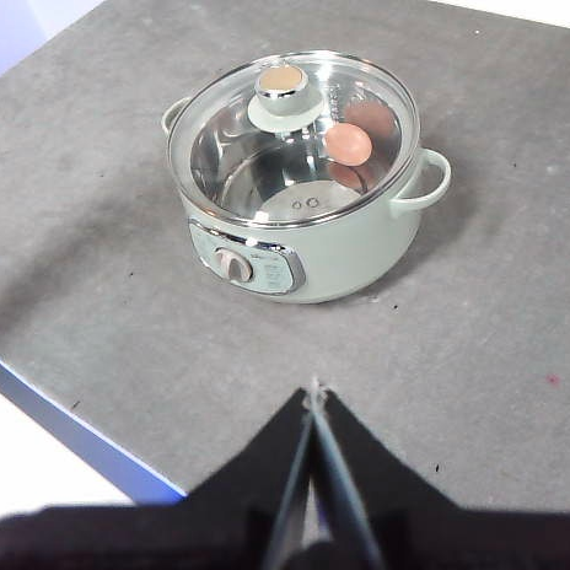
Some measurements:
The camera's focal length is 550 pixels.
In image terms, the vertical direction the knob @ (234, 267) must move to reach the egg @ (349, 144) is up.
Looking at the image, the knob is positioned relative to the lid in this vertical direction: down.
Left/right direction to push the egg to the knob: left.
